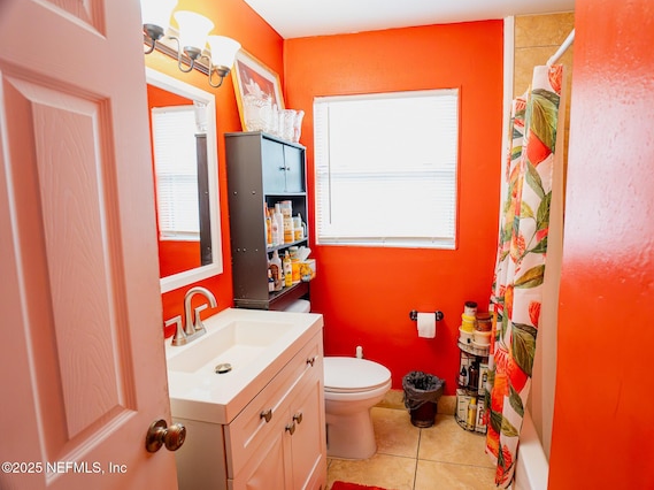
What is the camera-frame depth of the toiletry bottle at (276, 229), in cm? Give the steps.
Opposite edges: (275, 208), (277, 245)
True span parallel to the image plane ~ 20.8 cm
Apparent span = sqrt((277 - 275)**2 + (245 - 208)**2) = 37 px
Focal length ~ 360 px
Distance = focal length * true span / apparent span = 360 * 20.8 / 37 = 202.4 cm
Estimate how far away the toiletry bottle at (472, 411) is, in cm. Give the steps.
Opposite edges: (473, 396), (470, 430)
True span parallel to the image plane ~ 20.8 cm
Apparent span = sqrt((473 - 470)**2 + (430 - 396)**2) = 34 px
Distance = focal length * true span / apparent span = 360 * 20.8 / 34 = 220.2 cm
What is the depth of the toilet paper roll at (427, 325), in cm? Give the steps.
Opposite edges: (426, 312), (426, 338)
True span parallel to the image plane ~ 16.9 cm
Apparent span = 338 - 312 = 26 px
Distance = focal length * true span / apparent span = 360 * 16.9 / 26 = 234.0 cm
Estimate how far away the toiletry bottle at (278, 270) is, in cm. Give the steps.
Opposite edges: (273, 250), (279, 290)
True span parallel to the image plane ~ 22.0 cm
Apparent span = sqrt((279 - 273)**2 + (290 - 250)**2) = 40 px
Distance = focal length * true span / apparent span = 360 * 22.0 / 40 = 198.0 cm
